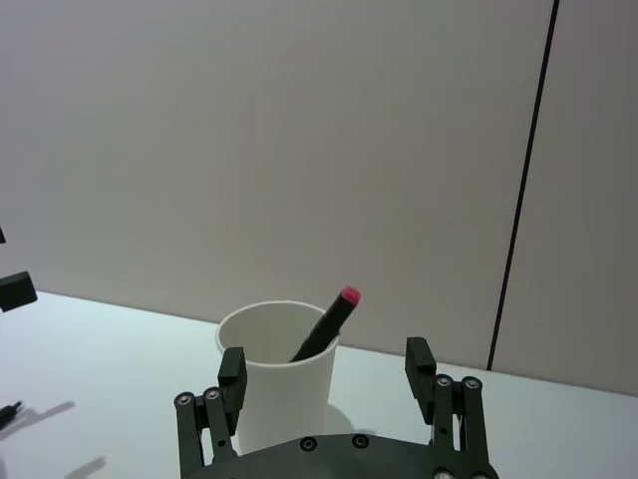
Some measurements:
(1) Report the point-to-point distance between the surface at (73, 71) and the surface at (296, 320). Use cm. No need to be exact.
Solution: 38 centimeters
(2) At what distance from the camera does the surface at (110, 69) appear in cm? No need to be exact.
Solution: 42 centimeters
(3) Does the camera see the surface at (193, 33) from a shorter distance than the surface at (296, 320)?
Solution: Nope
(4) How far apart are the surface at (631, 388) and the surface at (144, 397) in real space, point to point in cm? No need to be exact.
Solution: 46 centimeters
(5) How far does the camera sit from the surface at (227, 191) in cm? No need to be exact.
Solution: 43 centimeters
